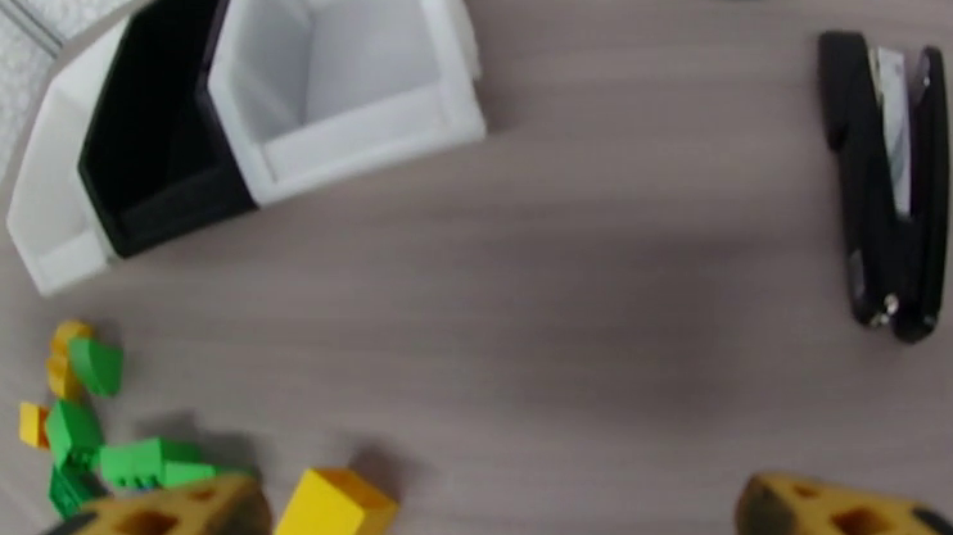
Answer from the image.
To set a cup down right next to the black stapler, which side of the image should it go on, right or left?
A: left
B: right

B

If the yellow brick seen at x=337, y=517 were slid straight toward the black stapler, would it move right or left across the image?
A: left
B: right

B

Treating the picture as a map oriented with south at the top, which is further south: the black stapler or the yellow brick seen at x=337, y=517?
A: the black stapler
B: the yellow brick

A

